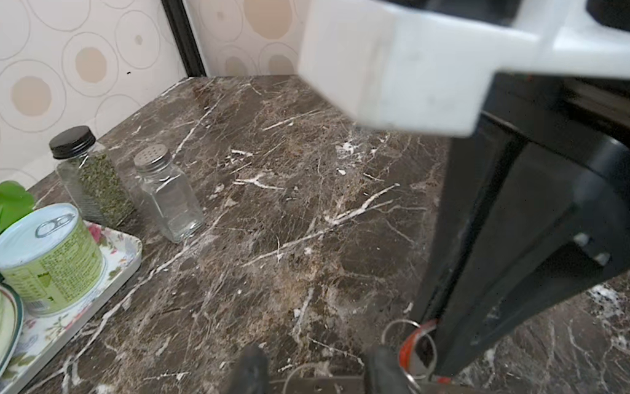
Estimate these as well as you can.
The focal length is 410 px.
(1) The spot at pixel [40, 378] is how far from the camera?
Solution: 0.343 meters or so.
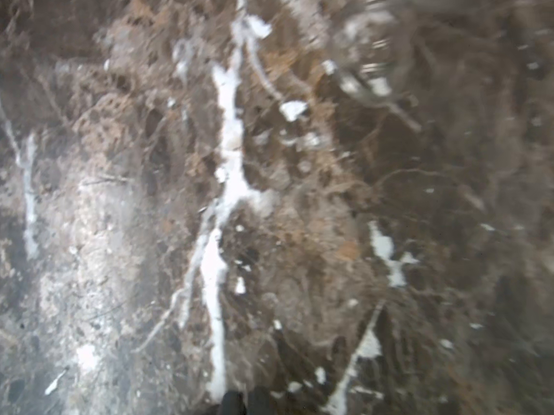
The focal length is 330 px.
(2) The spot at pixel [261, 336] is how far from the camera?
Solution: 0.119 meters or so.
